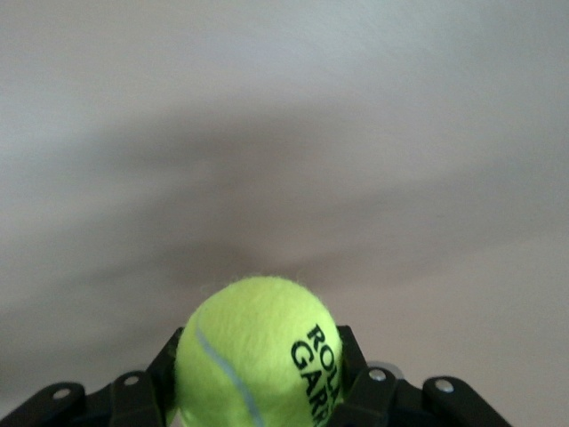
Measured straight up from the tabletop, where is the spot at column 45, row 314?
0 millimeters
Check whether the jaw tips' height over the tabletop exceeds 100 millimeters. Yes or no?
no
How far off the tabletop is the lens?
200 millimeters
